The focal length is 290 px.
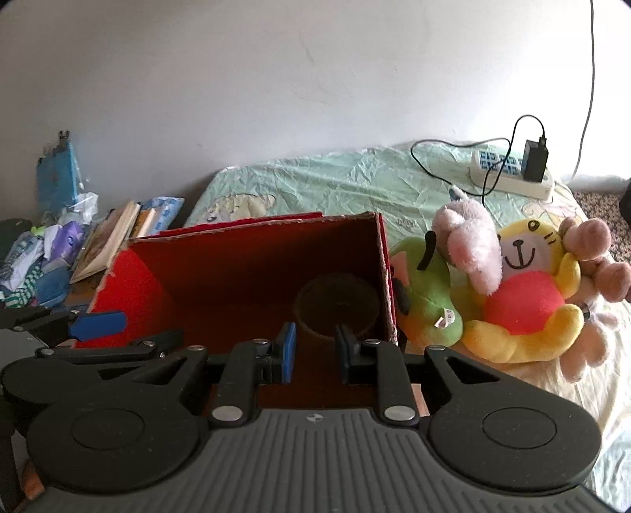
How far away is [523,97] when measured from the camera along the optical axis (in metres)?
0.462

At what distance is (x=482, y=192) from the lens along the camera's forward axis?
45.0 cm

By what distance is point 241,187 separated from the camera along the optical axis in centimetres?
58.7

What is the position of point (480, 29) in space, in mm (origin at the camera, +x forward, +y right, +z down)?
(381, 326, -446)

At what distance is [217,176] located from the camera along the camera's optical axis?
0.644 m

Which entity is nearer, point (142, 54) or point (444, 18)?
point (444, 18)

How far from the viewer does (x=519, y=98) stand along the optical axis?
466 mm

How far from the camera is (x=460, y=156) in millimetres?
534

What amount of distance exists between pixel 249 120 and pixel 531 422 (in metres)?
0.661

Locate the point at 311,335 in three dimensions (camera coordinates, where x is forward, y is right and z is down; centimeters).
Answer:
(26.1, -0.4, 7.2)

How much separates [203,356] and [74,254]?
0.761 meters

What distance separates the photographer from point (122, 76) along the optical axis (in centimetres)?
48.7

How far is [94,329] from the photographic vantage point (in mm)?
158

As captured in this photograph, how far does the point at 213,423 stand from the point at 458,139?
27.02 inches

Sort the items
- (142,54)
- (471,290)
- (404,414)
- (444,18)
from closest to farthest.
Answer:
(404,414)
(471,290)
(444,18)
(142,54)

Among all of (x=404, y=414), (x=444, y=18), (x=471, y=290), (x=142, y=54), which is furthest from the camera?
(x=142, y=54)

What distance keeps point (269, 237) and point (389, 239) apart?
19.7 centimetres

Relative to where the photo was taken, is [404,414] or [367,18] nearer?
[404,414]

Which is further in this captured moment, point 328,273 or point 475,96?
point 475,96

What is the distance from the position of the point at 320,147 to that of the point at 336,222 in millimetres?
413

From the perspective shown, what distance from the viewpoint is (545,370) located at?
0.758 ft

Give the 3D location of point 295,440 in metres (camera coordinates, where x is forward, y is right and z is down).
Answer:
(0.048, -0.004, 0.035)

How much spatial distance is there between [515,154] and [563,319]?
0.427 meters
